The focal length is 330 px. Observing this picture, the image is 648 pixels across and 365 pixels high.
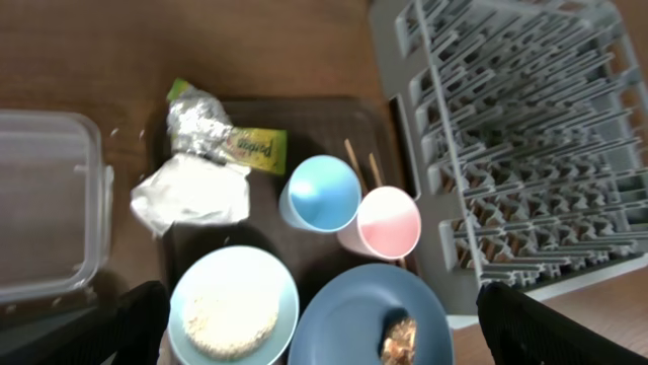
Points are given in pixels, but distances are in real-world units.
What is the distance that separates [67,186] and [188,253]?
13.3 centimetres

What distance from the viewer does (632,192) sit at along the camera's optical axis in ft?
1.97

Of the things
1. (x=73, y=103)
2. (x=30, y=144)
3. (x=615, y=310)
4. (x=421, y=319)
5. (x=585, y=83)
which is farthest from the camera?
(x=585, y=83)

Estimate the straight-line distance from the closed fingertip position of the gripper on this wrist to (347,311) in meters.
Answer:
0.32

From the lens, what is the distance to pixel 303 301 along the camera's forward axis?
0.38 meters

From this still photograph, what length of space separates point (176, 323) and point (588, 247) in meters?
0.62

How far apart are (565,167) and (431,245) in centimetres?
35.9

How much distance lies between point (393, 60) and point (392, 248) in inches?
10.65

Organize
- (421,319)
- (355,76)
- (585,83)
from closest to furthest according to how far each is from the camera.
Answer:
(421,319), (355,76), (585,83)

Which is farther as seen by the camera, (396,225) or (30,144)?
(396,225)

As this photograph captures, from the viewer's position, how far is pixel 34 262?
0.978ft

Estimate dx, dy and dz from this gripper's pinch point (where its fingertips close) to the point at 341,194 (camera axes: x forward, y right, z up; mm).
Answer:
(266, 17, 21)

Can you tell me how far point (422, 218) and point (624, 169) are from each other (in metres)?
0.47

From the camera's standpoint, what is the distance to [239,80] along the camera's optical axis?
41.2 centimetres

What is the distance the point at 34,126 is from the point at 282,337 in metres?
0.28

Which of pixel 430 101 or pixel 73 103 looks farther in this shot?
pixel 430 101

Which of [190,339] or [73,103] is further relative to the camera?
[73,103]

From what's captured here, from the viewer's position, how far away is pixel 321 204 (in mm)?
395

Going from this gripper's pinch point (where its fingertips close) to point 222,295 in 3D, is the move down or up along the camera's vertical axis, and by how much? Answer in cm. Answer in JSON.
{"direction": "down", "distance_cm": 8.1}

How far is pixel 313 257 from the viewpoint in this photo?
0.39 m

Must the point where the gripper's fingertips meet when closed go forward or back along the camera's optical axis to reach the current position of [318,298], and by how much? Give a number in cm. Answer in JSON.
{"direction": "forward", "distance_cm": 24.5}

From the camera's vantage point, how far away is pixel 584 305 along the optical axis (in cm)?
54.9

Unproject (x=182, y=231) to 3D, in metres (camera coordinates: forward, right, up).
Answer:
(0.348, -0.153, -0.052)

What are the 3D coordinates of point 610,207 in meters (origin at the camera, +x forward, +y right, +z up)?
(0.577, 0.503, -0.044)

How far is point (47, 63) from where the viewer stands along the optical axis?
0.34 m

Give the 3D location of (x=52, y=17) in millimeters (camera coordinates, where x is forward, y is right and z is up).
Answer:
(349, -294, 176)

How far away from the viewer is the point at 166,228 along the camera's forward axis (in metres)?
0.32
